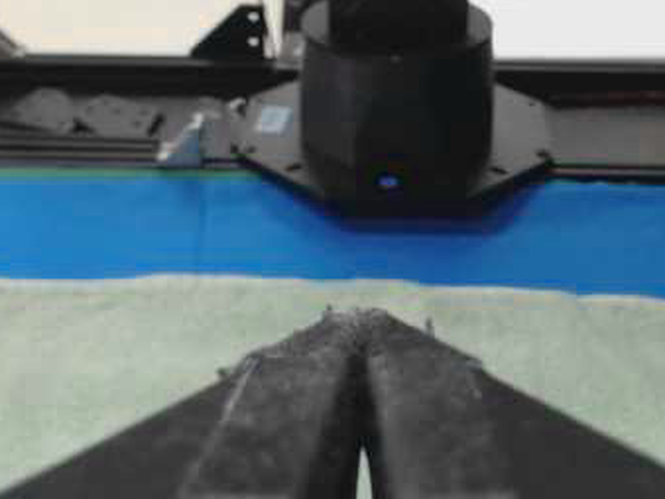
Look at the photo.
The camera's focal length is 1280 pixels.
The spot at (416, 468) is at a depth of 3.9in.
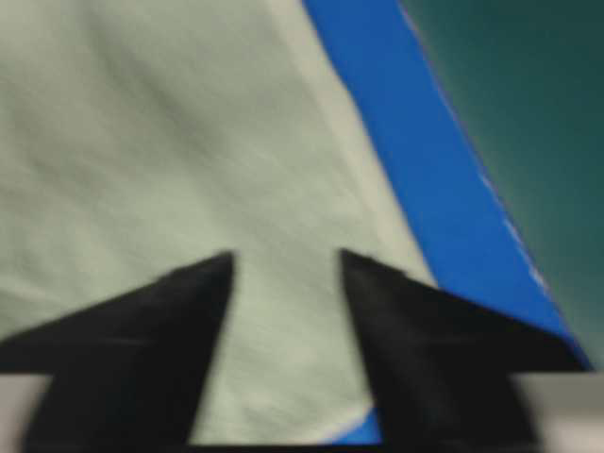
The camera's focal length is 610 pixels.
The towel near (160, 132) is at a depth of 13.1in.
